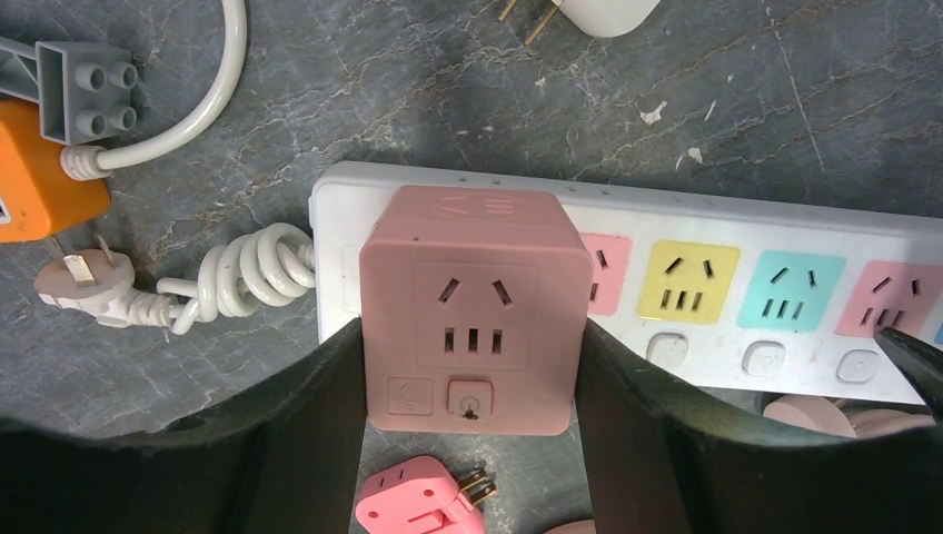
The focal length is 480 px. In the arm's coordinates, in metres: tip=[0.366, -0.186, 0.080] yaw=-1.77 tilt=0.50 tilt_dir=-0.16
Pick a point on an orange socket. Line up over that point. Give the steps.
Orange socket: pixel (47, 203)
Going straight down, the gripper lands at: (472, 328)
Error right in the picture ≈ -0.158 m
Error up in the picture ≈ 0.031 m
Picture right, in the arm's axes = (cos(yaw), sin(yaw)) = (cos(-1.77), sin(-1.77)) = (-0.198, -0.980)
Picture up, in the arm's axes = (-sin(yaw), cos(yaw)) = (0.980, -0.198)
Move = error right × picture right + error up × picture up = -0.158 × (-0.198, -0.980) + 0.031 × (0.980, -0.198) = (0.062, 0.149) m
New position = tip + move = (0.366, -0.186) + (0.062, 0.149) = (0.428, -0.037) m
Distance to move = √(0.062² + 0.149²) = 0.161 m
Already lined up (within 0.02 m)? 0.161 ≥ 0.02, so no
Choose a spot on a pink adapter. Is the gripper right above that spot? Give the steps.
Pink adapter: pixel (476, 261)
Going straight down, the gripper lands at: (472, 328)
Error right in the picture ≈ 0.002 m
Error up in the picture ≈ 0.030 m
Picture right, in the arm's axes = (cos(yaw), sin(yaw)) = (cos(-1.77), sin(-1.77)) = (-0.198, -0.980)
Picture up, in the arm's axes = (-sin(yaw), cos(yaw)) = (0.980, -0.198)
Move = error right × picture right + error up × picture up = 0.002 × (-0.198, -0.980) + 0.030 × (0.980, -0.198) = (0.029, -0.008) m
New position = tip + move = (0.366, -0.186) + (0.029, -0.008) = (0.395, -0.194) m
Distance to move = √(0.029² + (-0.008)²) = 0.030 m
Lined up (within 0.02 m)? 0.030 ≥ 0.02, so no
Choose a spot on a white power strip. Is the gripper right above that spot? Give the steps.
White power strip: pixel (806, 361)
Going straight down, the gripper lands at: (472, 328)
Error right in the picture ≈ 0.139 m
Error up in the picture ≈ -0.038 m
Picture right, in the arm's axes = (cos(yaw), sin(yaw)) = (cos(-1.77), sin(-1.77)) = (-0.198, -0.980)
Picture up, in the arm's axes = (-sin(yaw), cos(yaw)) = (0.980, -0.198)
Move = error right × picture right + error up × picture up = 0.139 × (-0.198, -0.980) + (-0.038) × (0.980, -0.198) = (-0.065, -0.129) m
New position = tip + move = (0.366, -0.186) + (-0.065, -0.129) = (0.301, -0.315) m
Distance to move = √((-0.065)² + (-0.129)²) = 0.144 m
Lined up (within 0.02 m)? 0.144 ≥ 0.02, so no
